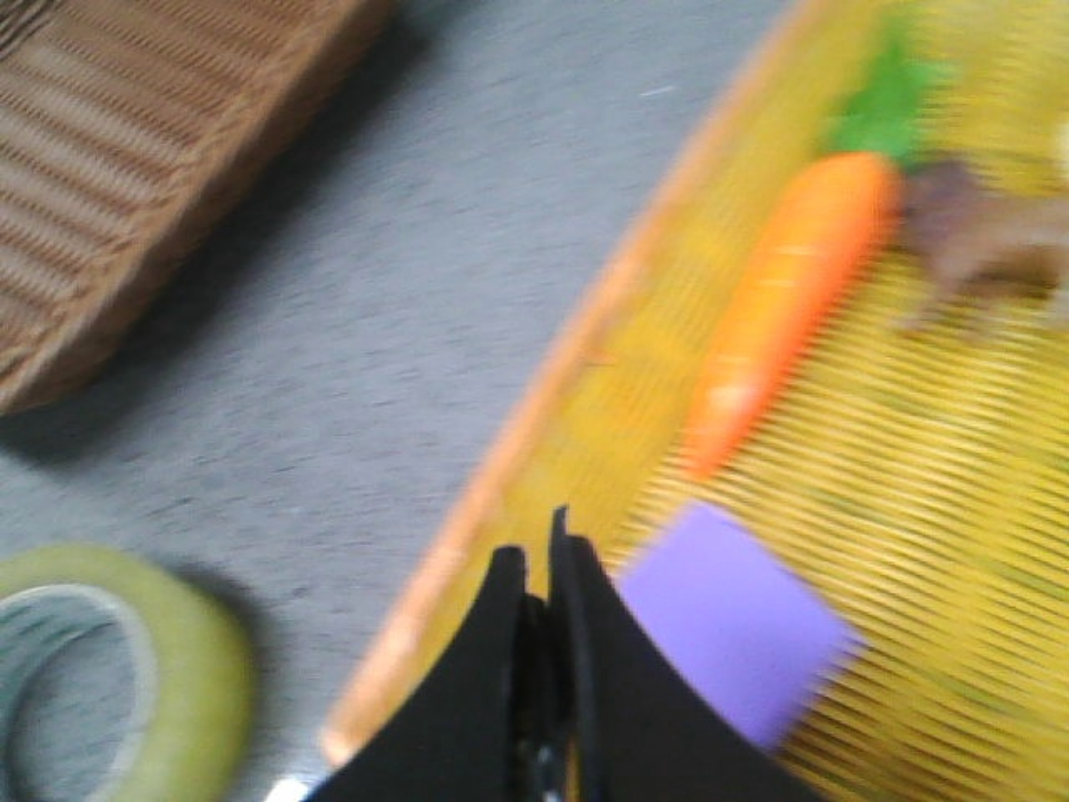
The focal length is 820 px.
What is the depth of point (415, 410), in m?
0.351
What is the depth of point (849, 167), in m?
0.324
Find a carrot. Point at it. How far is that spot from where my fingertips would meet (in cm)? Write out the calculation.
Where the fingertips would meet: at (550, 607), depth ≈ 11.7 cm
Carrot: at (784, 318), depth ≈ 31.7 cm
Ahead = object depth - fingertip depth = 31.7 - 11.7 = 20.0 cm
Right of the fingertips ≈ 9.5 cm
Down from the fingertips ≈ -5.6 cm
Straight-line distance = √(ahead² + right² + down²) = √(20.0² + 9.5² + (-5.6)²) = 22.8 cm
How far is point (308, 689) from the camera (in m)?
0.306
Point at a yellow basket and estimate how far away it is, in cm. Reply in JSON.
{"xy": [552, 403], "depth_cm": 27.9}
